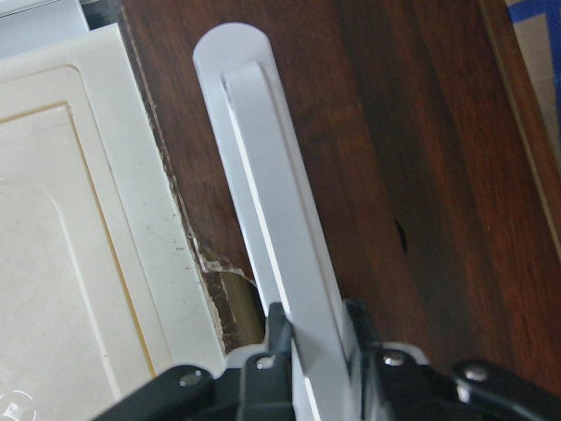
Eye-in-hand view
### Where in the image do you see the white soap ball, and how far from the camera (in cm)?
No white soap ball in view, so I can't say.

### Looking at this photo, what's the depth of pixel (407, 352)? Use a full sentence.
The range from the camera to pixel (407, 352) is 11.2 cm.

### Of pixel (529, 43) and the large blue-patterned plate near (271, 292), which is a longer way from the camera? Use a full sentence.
I can't tell, because I don't see any large blue-patterned plate.

